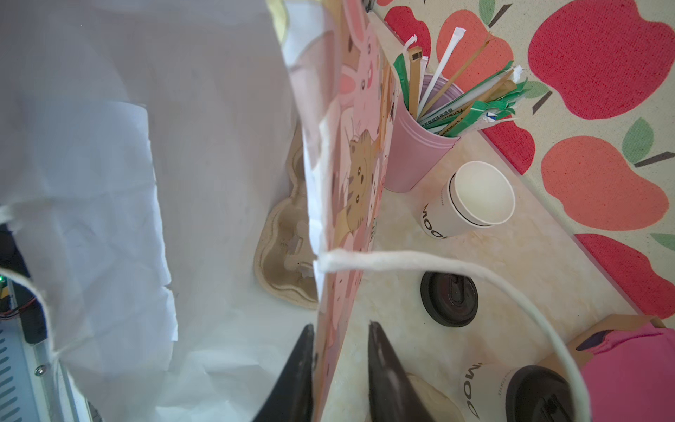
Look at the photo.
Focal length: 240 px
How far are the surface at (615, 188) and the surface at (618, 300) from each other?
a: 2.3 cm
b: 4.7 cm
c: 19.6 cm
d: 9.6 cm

c: 19.6 cm

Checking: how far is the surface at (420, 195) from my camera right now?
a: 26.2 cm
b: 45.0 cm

b: 45.0 cm

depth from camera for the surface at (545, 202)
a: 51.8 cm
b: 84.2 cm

a: 51.8 cm

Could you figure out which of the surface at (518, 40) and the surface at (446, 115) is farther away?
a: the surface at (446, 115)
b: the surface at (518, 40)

b: the surface at (518, 40)

